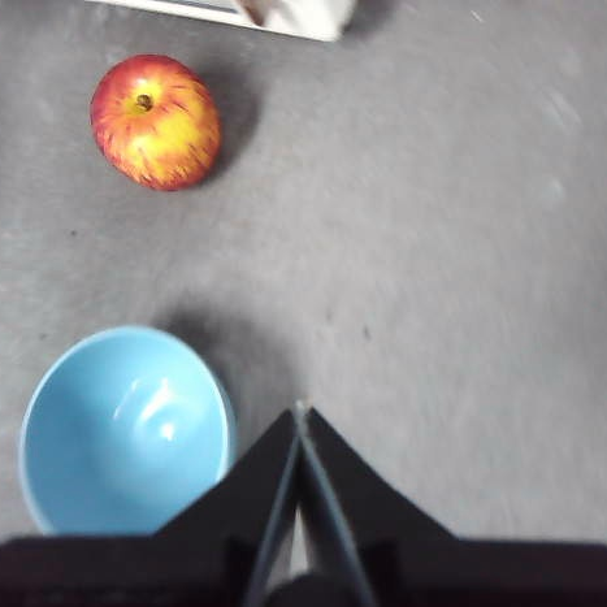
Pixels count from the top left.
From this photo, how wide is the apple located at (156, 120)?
8.0 centimeters.

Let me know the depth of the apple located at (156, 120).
33.2 centimeters.

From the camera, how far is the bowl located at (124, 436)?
36.7 centimeters.

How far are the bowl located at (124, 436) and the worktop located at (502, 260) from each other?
25.0 centimeters.

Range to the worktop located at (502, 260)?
32.5 centimeters.

